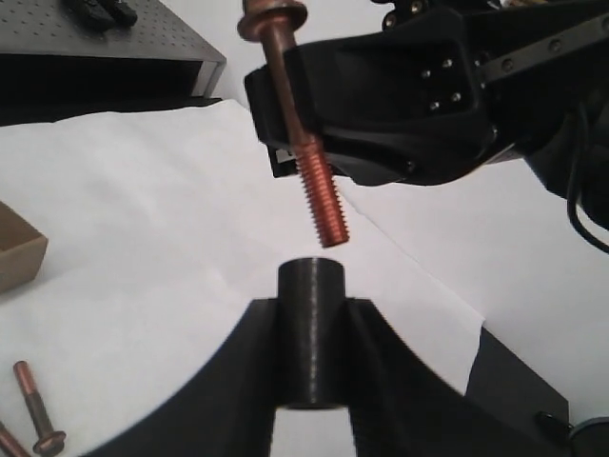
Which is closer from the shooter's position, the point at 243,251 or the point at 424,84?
the point at 424,84

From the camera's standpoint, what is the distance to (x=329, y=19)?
2.359 ft

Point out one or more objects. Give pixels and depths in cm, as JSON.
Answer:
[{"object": "sleeve", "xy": [312, 332], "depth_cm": 10.4}]

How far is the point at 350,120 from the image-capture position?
5.29 inches

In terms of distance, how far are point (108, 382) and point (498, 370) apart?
1.699 ft

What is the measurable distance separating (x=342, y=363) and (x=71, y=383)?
31.4 cm

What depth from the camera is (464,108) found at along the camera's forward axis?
0.146 m

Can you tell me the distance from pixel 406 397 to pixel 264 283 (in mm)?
468

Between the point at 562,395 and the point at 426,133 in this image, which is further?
the point at 562,395

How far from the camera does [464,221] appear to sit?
707mm

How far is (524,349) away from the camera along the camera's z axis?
0.711 meters

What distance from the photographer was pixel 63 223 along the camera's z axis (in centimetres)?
44.8

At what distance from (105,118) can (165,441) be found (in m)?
0.607

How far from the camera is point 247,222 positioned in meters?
0.601

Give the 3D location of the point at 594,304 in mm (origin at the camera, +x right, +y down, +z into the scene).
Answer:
(394, 131, 646)

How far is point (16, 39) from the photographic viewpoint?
530mm

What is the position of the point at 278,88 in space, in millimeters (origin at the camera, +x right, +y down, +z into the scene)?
(-7, -33, 128)

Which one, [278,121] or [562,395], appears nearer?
[278,121]
